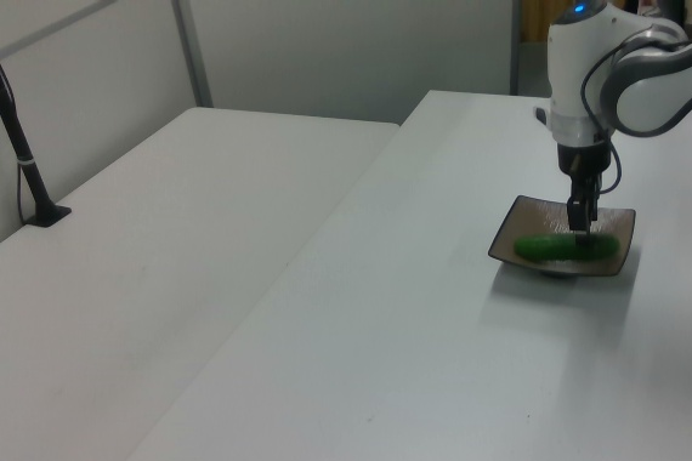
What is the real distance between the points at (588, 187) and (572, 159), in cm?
5.2
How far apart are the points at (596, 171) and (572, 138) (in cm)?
6.9
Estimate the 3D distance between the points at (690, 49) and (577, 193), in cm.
27.8
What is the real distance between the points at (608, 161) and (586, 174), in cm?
3.8
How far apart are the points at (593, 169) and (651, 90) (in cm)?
20.7
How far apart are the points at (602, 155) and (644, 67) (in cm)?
20.0
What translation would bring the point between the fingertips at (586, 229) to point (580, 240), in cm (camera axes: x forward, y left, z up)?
-3.2, 1.8, -2.0
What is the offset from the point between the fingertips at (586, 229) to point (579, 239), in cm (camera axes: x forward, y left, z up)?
-3.3, 2.0, -1.8
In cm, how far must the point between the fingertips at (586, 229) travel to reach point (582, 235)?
4.5
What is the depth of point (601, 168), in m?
1.067
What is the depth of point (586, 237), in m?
1.143
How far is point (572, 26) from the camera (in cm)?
93.3
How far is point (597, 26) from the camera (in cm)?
93.0
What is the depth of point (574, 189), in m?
1.088
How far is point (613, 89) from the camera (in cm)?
89.1
